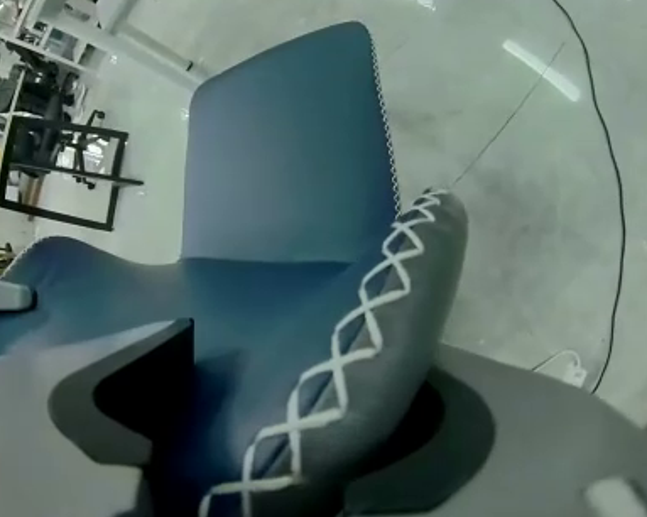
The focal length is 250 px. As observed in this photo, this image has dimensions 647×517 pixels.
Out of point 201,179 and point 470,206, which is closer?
point 201,179

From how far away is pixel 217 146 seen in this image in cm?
39.2

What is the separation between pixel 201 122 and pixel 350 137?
299mm

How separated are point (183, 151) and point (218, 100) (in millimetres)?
821

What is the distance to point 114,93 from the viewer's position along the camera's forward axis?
4.316 ft

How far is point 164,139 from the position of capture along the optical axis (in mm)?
1073

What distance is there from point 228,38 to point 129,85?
104.5cm

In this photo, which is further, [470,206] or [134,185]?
[134,185]

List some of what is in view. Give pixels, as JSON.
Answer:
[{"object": "chair", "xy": [276, 183]}]

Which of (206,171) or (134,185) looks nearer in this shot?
(206,171)

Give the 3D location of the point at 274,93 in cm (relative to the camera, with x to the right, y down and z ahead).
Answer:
(-7.0, -26.1, 34.7)

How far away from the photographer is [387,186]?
1.024 feet

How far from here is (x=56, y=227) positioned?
183.5 centimetres

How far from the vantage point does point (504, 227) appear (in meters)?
0.62

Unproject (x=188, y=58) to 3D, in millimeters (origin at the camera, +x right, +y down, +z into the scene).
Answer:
(-692, -1060, 969)

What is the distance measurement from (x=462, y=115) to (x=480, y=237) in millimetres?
331

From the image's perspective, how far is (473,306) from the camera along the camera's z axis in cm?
66.9

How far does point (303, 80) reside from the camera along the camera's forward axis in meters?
0.33
